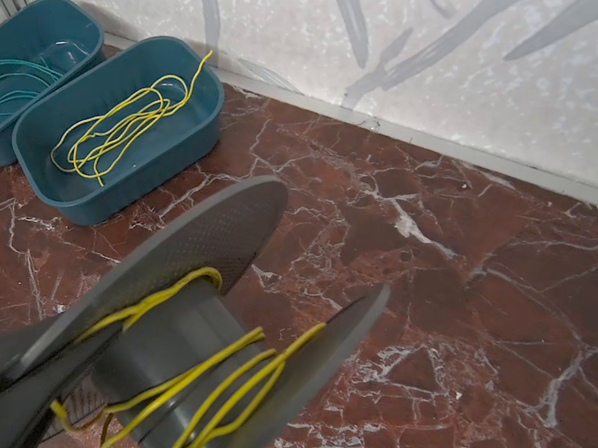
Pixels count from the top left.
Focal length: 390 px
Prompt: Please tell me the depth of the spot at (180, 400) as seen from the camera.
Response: Close to 14.5 centimeters.

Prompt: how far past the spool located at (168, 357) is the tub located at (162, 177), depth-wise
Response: My estimate is 30.1 centimeters.

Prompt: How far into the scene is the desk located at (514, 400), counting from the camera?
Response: 40.2 centimeters.

